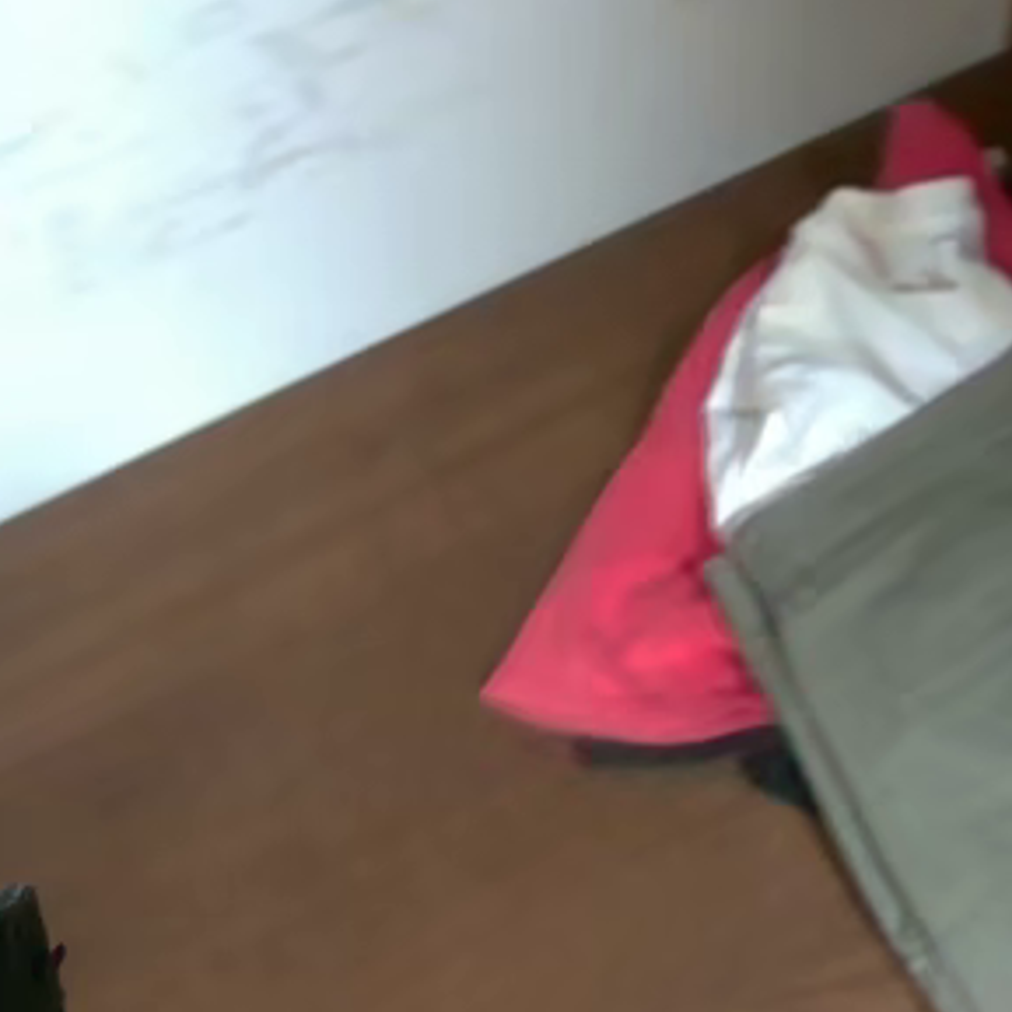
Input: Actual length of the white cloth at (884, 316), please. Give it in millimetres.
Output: Estimated 153 mm.
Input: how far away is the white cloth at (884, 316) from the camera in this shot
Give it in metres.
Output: 0.543 m from the camera.
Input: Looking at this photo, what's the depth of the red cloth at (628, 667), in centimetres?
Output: Estimated at 50.9 cm.
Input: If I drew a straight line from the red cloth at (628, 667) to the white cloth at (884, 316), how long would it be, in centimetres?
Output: 20.7 cm
